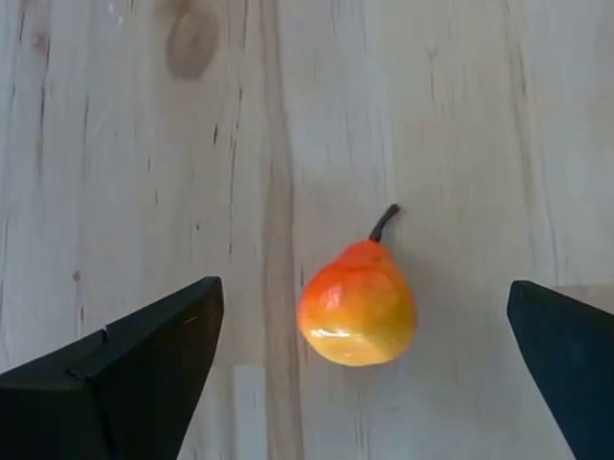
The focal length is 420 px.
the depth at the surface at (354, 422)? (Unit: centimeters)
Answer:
12.4cm.
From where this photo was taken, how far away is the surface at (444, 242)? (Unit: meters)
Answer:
I'd estimate 0.132m.
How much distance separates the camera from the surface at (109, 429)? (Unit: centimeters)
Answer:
Around 6.3cm.
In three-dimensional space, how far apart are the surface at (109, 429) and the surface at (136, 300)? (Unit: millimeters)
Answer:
About 71mm, straight-line.
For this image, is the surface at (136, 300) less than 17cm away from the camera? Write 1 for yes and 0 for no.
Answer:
1
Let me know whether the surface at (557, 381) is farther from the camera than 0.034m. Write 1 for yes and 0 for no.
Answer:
1
